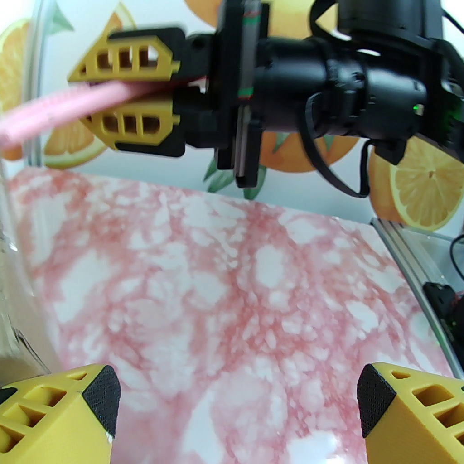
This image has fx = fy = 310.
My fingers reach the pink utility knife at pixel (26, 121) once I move 69 millimetres to the left, 80 millimetres up and 34 millimetres forward.
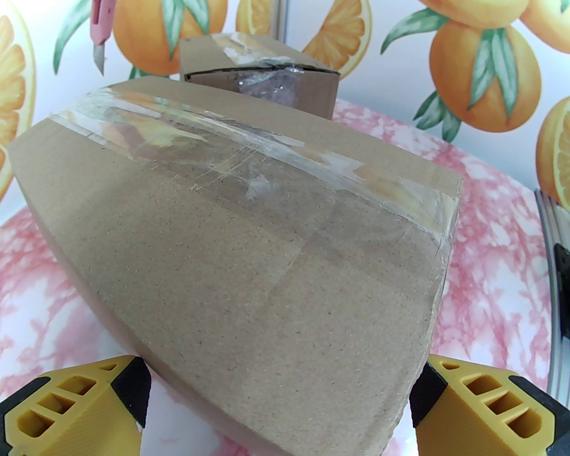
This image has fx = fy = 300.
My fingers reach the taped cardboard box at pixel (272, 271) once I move 4 millimetres to the right, 29 millimetres up and 15 millimetres forward.
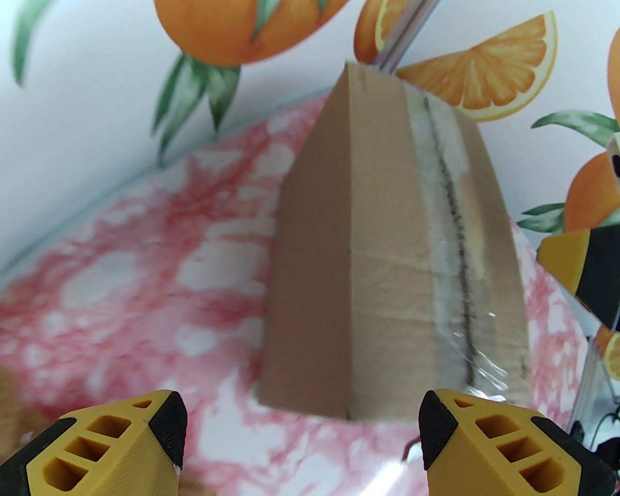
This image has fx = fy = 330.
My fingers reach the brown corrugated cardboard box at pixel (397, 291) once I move 50 millimetres to the right, 2 millimetres up and 53 millimetres forward.
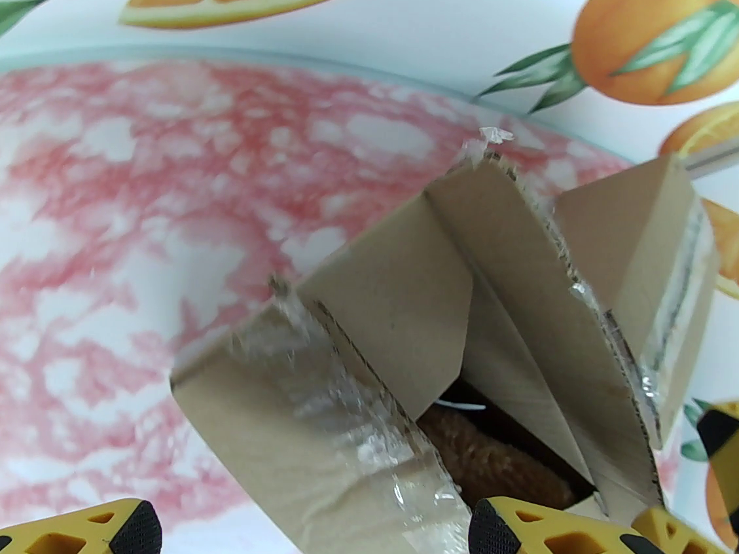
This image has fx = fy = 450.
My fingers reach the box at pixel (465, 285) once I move 71 millimetres to the right, 12 millimetres up and 94 millimetres forward.
